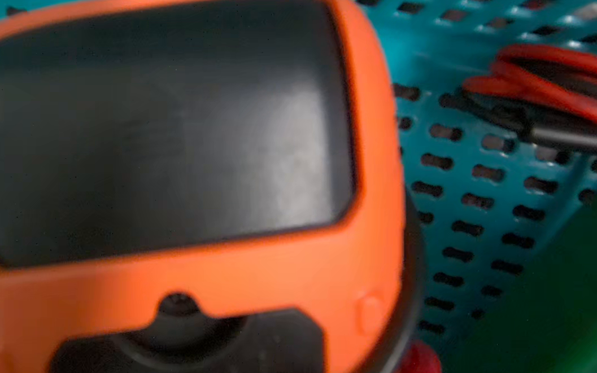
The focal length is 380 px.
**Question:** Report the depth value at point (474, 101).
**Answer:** 12.5 cm.

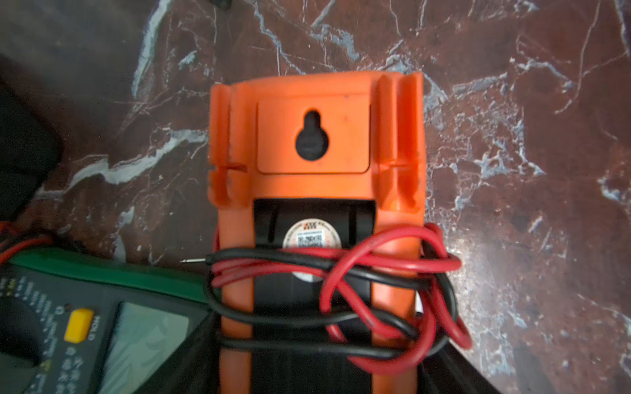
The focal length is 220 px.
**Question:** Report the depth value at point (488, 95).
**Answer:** 12.6 cm.

